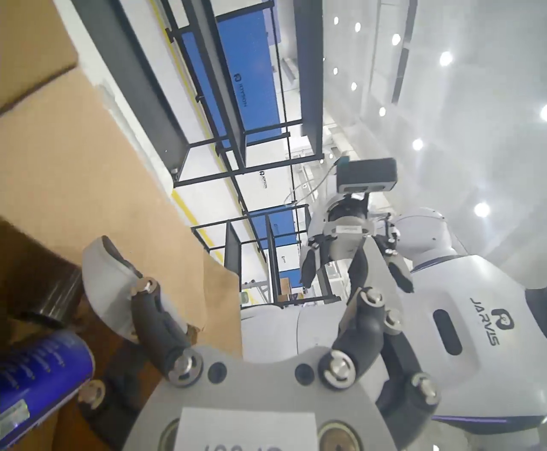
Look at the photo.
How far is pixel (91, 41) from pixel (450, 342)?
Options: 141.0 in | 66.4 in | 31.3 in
31.3 in
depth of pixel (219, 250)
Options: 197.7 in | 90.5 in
90.5 in
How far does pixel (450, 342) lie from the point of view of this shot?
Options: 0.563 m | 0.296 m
0.296 m
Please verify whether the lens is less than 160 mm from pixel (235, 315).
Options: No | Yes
No
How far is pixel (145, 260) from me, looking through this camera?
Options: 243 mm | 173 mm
173 mm
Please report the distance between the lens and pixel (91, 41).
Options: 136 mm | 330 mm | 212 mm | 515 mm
330 mm
